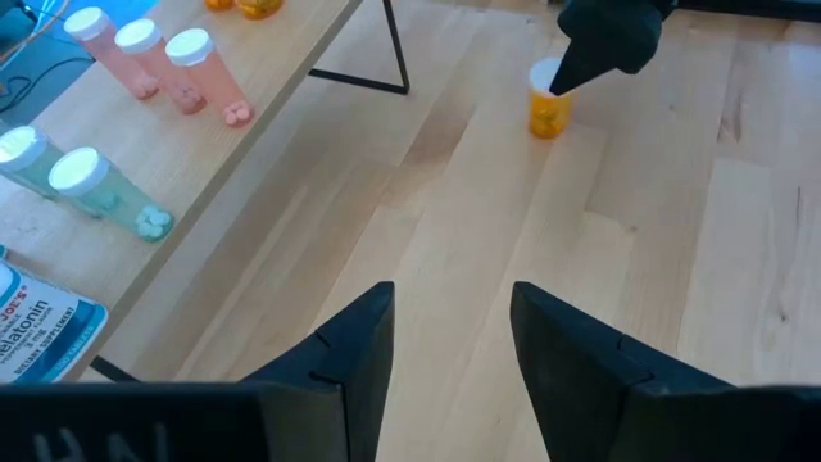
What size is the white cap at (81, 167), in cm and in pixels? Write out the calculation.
Real span ≈ 2.6 cm
Endpoints: (58, 191), (97, 152)
Span in the image = √((97 − 58)² + (191 − 152)²) = 55 px
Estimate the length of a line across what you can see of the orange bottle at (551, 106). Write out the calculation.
Real span ≈ 7.5 cm
Endpoints: (551, 58), (551, 137)
Span in the image = 137 − 58 = 79 px
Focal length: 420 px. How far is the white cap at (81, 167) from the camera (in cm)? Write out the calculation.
Distance = focal length × real span / span in the image = 420 × 2.6 / 55 = 19.9 cm
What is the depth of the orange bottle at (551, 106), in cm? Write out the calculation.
Distance = focal length × real span / span in the image = 420 × 7.5 / 79 = 39.9 cm
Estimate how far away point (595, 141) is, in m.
0.42
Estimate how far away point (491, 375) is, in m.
0.33
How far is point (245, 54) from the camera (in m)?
0.33
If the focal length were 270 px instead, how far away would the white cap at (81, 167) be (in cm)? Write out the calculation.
Distance = focal length × real span / span in the image = 270 × 2.6 / 55 = 12.8 cm
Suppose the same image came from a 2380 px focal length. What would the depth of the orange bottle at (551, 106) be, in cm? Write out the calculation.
Distance = focal length × real span / span in the image = 2380 × 7.5 / 79 = 225.9 cm
